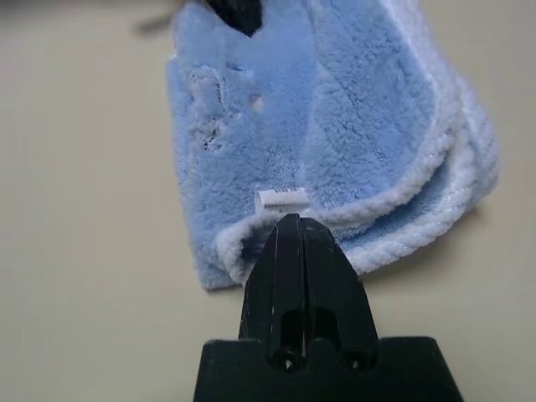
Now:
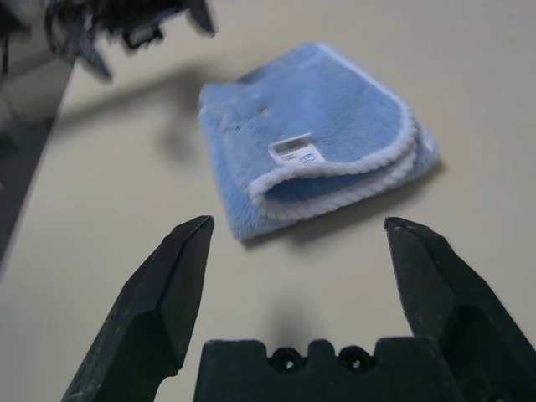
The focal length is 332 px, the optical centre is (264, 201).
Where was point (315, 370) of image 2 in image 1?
on the gripper
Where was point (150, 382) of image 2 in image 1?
on the gripper
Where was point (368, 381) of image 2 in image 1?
on the gripper
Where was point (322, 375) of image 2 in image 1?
on the gripper
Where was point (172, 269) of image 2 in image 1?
on the gripper
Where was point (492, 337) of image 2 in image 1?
on the gripper
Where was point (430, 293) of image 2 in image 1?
on the gripper
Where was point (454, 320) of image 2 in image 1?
on the gripper
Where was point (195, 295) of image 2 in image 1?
on the gripper
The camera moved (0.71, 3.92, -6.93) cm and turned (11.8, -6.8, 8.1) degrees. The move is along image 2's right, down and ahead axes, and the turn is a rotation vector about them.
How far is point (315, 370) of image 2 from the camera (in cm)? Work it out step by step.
Match in image 1: it moves with the camera, so can't triangulate
Estimated depth ≈ 6.1 cm
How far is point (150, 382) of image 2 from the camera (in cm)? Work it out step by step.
Match in image 1: it moves with the camera, so can't triangulate
Estimated depth ≈ 7.9 cm
